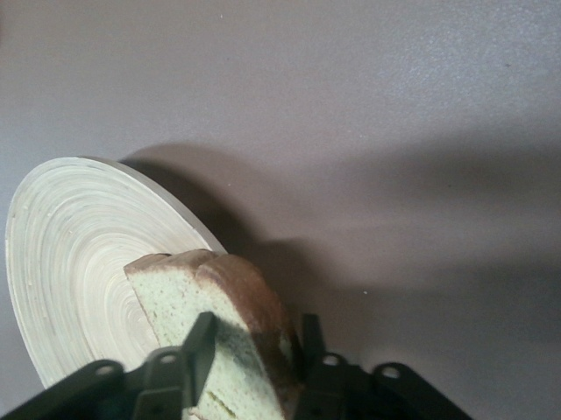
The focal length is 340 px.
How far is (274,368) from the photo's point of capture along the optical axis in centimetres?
13.2

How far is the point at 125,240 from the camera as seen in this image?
0.252 meters

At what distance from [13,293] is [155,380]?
1.004 feet

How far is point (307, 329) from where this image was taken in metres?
0.141

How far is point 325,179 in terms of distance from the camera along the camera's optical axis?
7.10 inches

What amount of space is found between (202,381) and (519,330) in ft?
0.461

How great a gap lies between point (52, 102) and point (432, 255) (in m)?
0.321

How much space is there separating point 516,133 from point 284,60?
0.112m

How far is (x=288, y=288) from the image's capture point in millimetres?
210

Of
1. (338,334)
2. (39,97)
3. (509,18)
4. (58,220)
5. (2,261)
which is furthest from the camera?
(2,261)

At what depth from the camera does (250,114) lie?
19.4 cm

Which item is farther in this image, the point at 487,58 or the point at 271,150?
the point at 271,150

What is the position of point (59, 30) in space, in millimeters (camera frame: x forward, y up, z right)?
(262, 142, -174)

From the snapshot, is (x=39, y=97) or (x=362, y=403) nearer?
(x=362, y=403)

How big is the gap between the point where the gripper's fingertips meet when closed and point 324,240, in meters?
0.061

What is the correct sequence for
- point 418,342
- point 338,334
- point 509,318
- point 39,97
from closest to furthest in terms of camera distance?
point 509,318 < point 418,342 < point 338,334 < point 39,97

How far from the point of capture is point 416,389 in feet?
0.328

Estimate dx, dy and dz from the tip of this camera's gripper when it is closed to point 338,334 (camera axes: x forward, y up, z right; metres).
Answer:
(0.035, -0.013, 0.044)

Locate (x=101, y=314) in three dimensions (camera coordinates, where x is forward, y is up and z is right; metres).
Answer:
(0.306, -0.094, -0.165)

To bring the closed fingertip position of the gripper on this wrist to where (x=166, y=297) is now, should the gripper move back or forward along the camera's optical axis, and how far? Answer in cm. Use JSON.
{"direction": "forward", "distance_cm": 2.6}

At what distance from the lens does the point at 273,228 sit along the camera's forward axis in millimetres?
205

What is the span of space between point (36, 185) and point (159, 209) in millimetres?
128

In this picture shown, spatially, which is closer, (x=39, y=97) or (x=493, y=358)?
(x=493, y=358)

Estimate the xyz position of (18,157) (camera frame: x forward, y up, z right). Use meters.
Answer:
(0.342, 0.055, -0.268)

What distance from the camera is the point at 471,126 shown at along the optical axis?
142mm

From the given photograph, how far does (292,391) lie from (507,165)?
0.415 feet

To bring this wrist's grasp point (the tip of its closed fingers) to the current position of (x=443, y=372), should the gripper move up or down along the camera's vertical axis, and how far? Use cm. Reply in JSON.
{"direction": "down", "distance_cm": 2.3}
